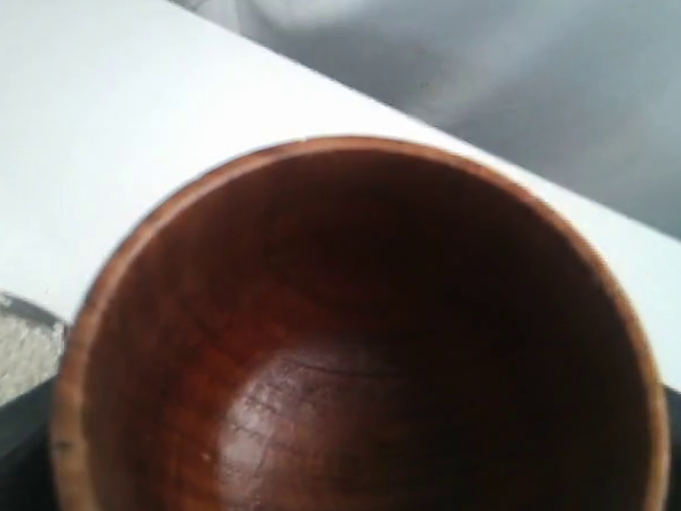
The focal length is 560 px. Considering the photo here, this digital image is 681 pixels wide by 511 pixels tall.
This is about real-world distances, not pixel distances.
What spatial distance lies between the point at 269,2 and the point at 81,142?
423mm

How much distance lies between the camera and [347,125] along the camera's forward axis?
44.0cm

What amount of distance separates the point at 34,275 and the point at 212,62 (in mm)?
258

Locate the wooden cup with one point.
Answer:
[347,360]

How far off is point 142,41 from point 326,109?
0.201 m

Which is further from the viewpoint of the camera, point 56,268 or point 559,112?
point 559,112

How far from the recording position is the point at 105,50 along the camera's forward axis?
1.656ft

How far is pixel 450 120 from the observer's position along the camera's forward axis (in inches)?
26.97

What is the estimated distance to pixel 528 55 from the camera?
1.917 ft

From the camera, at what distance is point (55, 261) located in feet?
1.100

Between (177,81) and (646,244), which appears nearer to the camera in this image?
(646,244)

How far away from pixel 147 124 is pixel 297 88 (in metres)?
0.127

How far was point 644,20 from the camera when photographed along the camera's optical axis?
1.668ft

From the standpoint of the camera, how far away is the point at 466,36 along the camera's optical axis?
60.3 centimetres

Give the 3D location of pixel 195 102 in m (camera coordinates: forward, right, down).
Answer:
(0.454, -0.118, -0.124)

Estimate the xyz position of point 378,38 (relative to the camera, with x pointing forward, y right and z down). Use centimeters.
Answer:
(65.8, 4.4, -25.6)

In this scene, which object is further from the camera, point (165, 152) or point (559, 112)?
point (559, 112)

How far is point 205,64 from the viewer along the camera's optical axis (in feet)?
1.626
